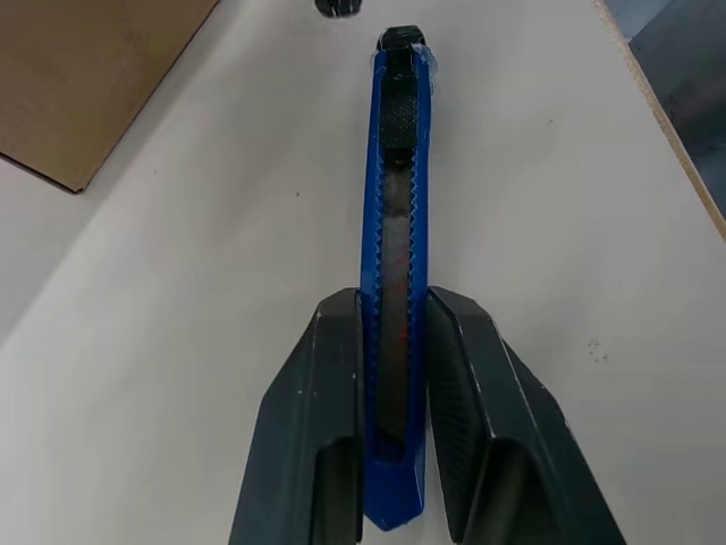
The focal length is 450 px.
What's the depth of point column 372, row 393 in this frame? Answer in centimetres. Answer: About 8.8 cm
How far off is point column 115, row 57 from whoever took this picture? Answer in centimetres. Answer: About 14.1 cm
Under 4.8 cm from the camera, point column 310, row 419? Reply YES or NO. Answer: NO
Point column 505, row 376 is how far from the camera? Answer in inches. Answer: About 2.6 in
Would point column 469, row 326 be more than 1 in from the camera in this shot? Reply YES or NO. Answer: YES
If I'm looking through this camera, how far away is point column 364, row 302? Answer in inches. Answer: About 3.7 in
